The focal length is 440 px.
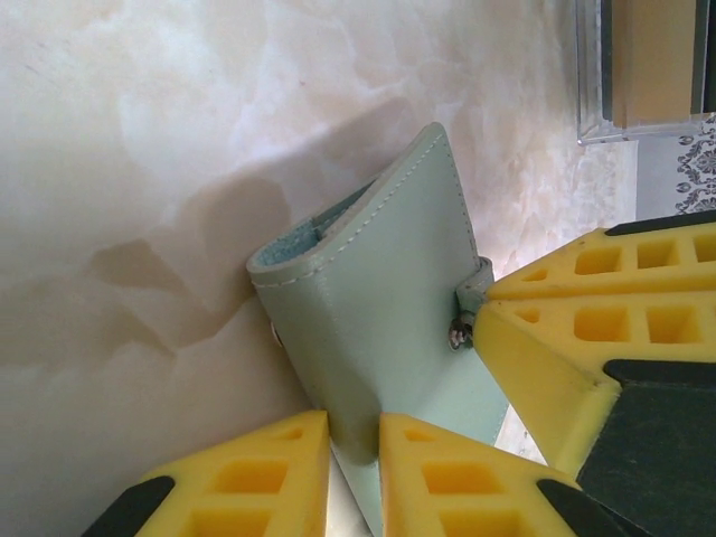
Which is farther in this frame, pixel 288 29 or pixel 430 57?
pixel 430 57

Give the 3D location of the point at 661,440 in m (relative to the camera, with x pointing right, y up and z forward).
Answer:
(0.055, -0.030, 0.077)

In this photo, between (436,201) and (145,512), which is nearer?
(145,512)

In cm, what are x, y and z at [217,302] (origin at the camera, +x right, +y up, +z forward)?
(-2.4, -0.6, 8.1)

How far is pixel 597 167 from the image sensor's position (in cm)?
34.1

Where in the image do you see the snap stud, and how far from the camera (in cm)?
(458, 331), 12.0 cm

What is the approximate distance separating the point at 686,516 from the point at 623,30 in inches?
11.26

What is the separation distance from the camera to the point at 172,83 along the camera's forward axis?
0.236ft

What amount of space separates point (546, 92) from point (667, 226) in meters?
0.149

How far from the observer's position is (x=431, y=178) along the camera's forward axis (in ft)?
0.356

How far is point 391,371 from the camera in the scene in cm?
9.5

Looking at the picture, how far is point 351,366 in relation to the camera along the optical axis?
8.5 centimetres

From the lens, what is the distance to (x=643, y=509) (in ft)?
0.287

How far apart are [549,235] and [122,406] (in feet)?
0.767

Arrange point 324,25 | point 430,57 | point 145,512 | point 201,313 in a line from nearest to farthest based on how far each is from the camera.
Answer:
point 145,512, point 201,313, point 324,25, point 430,57

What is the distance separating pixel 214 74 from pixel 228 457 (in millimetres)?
65

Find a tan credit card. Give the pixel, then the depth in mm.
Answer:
[655,62], 249 mm

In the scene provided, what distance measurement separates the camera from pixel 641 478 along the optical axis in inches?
3.30

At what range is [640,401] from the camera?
0.247 ft
